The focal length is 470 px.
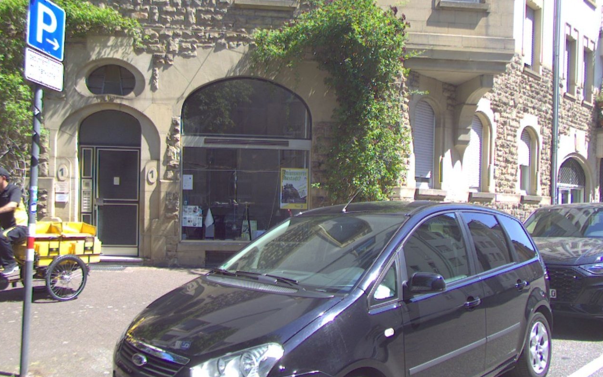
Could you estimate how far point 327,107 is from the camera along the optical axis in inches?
404

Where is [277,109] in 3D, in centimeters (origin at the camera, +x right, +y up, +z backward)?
(-77, 228, -1446)

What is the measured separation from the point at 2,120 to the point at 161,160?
318cm

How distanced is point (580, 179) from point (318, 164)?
1351 cm

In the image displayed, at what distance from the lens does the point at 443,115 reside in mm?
11911

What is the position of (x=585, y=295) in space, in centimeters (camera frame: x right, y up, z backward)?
(340, -125, -612)

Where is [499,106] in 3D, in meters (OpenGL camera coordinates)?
(5.37, 2.13, -13.78)

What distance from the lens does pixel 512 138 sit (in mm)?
14411

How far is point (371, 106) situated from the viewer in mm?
9809

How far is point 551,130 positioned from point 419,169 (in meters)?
7.24

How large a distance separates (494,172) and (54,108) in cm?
1111

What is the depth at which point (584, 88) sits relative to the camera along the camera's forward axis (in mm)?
18539

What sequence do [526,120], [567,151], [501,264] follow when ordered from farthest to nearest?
[567,151], [526,120], [501,264]

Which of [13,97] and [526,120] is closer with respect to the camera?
[13,97]

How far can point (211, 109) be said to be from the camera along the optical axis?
48.3ft

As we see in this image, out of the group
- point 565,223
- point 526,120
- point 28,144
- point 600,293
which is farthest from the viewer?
point 526,120

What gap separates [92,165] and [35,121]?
4.43ft

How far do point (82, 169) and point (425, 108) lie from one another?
7888 mm

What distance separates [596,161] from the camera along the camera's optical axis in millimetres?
19508

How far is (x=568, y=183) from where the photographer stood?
18551mm

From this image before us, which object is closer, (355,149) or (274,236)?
(274,236)

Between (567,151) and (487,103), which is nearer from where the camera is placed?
(487,103)

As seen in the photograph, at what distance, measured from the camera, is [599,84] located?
19.7 meters
